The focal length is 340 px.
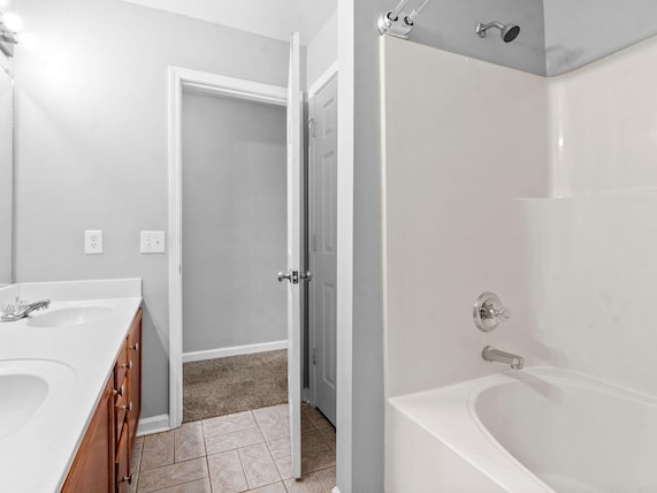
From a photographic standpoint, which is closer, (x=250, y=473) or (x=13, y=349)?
(x=13, y=349)

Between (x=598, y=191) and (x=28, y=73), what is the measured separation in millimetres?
2744

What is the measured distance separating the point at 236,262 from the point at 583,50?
284 cm

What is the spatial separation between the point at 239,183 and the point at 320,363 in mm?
1892

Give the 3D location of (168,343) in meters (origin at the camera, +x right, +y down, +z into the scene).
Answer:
(-0.96, 0.58, 1.99)

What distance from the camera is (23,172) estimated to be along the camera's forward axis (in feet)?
5.54

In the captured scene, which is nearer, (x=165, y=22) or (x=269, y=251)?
(x=165, y=22)

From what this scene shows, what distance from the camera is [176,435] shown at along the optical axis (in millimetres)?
1893

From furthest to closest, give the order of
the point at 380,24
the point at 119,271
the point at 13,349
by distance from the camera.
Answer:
the point at 119,271 > the point at 380,24 > the point at 13,349

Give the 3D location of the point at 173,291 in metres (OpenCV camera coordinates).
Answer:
(-0.93, 0.27, 1.98)

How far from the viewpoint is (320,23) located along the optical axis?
85.9 inches

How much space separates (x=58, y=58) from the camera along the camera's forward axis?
175 cm

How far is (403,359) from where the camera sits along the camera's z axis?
120cm

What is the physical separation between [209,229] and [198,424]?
66.7 inches

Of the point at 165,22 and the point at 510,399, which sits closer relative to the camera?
the point at 510,399

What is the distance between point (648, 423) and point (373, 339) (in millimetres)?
929

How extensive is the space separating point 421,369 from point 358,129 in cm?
88

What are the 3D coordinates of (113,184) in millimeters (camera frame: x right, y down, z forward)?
(-1226, -349, 1869)

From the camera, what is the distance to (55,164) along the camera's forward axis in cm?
175

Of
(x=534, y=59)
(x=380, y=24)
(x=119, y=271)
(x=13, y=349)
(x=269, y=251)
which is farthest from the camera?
(x=269, y=251)

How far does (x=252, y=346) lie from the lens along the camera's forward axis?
3.29 m

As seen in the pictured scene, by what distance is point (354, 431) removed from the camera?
118cm

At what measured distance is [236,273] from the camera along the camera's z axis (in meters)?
3.24
